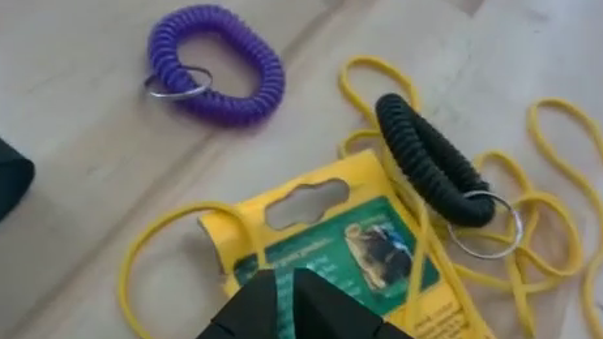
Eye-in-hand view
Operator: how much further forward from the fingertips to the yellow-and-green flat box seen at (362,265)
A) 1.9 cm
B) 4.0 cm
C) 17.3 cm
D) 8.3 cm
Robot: A)
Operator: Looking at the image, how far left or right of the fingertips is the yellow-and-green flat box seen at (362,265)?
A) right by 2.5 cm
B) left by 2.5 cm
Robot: A)
